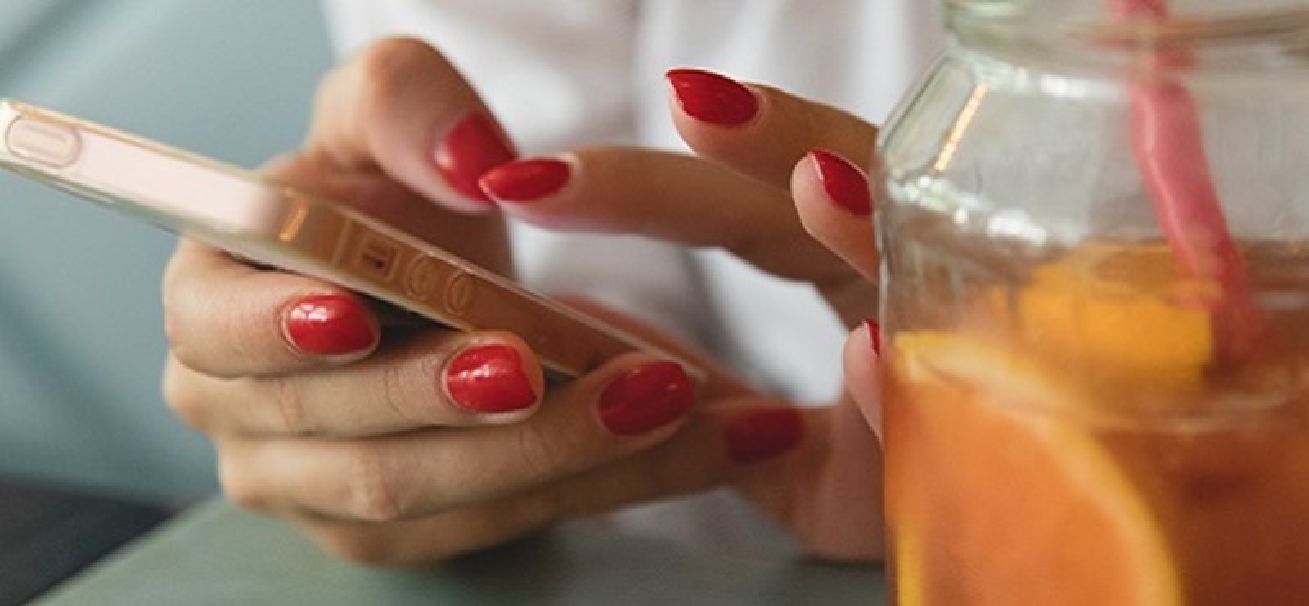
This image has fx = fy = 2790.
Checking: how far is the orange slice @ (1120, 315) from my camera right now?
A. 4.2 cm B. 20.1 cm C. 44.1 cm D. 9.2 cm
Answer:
C. 44.1 cm
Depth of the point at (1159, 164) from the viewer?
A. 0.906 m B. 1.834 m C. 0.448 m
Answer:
C. 0.448 m
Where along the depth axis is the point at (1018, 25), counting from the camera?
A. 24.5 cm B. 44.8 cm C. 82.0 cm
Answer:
B. 44.8 cm
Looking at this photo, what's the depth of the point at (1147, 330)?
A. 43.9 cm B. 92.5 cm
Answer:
A. 43.9 cm
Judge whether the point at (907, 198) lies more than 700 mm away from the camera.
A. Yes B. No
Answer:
B. No
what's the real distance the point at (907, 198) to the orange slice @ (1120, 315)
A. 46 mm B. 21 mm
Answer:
A. 46 mm
